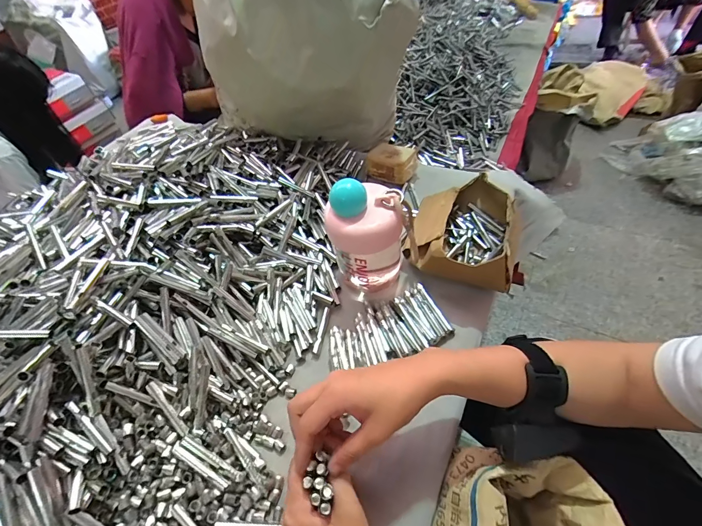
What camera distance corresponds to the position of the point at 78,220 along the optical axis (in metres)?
0.452

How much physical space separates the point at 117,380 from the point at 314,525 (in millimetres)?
248

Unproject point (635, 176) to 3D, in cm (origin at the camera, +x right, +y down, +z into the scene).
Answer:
(133.3, -40.6, 163.1)

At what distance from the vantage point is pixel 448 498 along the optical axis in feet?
1.071

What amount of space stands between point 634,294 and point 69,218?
1.536 metres

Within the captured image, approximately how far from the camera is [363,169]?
64.9cm

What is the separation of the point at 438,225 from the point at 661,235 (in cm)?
141.5

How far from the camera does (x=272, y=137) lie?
0.679m

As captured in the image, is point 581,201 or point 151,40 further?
point 581,201

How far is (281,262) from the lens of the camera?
0.481 meters

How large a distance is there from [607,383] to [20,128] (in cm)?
168.1

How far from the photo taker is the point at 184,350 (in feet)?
1.305

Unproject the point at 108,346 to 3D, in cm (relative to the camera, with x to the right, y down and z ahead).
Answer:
(-26.6, 9.2, 38.1)

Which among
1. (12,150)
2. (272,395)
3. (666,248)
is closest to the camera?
(272,395)

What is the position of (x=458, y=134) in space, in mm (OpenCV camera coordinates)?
(318, -380, 1030)

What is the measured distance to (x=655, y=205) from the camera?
1.509 metres

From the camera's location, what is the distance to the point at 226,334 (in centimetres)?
41.8

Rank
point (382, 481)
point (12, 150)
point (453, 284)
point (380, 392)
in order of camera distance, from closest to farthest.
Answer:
point (380, 392), point (382, 481), point (453, 284), point (12, 150)

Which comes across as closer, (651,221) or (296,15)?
(296,15)

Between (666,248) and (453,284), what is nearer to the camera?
(453,284)

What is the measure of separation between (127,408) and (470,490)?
1.122 feet

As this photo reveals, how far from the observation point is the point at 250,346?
1.377 ft

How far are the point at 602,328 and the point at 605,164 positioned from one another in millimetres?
1050
